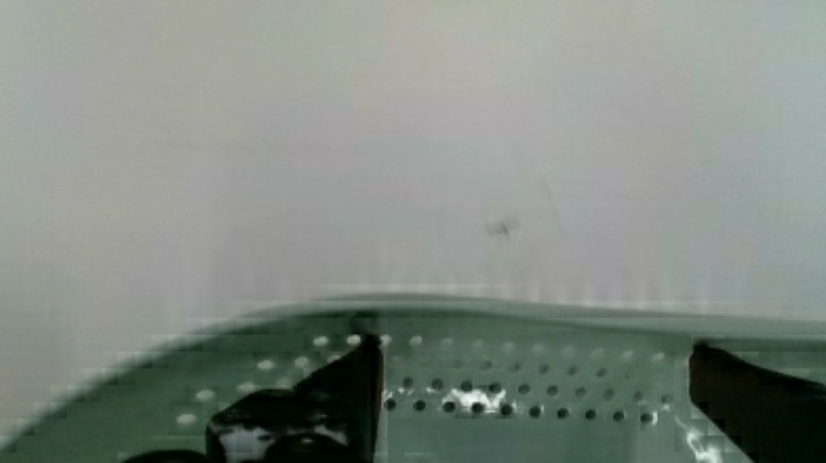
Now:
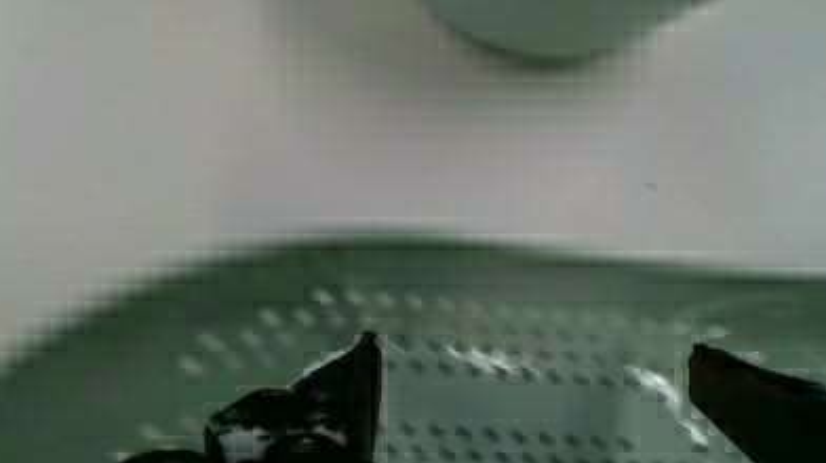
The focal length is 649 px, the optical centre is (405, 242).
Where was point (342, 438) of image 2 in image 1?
on the gripper
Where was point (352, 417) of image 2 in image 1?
on the gripper
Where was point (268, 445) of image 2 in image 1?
on the gripper
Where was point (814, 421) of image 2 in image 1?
on the gripper
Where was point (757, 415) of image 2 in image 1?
on the gripper
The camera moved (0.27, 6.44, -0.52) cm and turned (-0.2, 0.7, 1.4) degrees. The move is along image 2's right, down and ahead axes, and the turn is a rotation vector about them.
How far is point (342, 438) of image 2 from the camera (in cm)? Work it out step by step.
Match in image 1: it moves with the camera, so can't triangulate
Estimated depth: about 10.9 cm
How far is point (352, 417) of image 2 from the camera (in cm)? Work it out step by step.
Match in image 1: it moves with the camera, so can't triangulate
Estimated depth: about 11.7 cm
